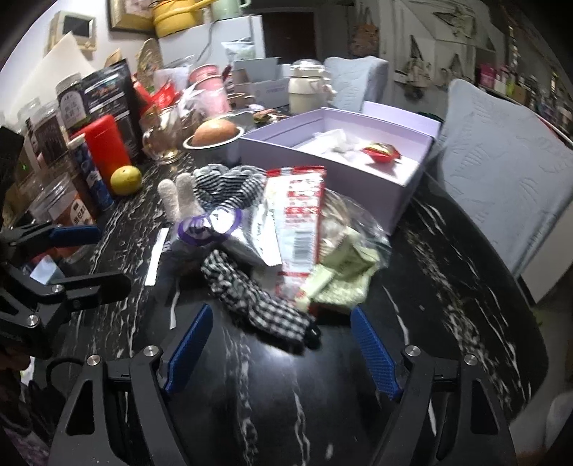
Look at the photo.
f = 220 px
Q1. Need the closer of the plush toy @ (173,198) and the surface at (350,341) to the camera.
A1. The surface at (350,341)

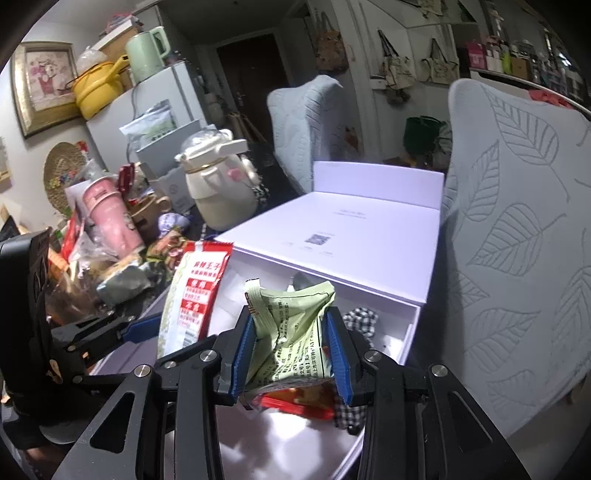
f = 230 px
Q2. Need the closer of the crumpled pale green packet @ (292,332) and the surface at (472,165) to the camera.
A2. The crumpled pale green packet @ (292,332)

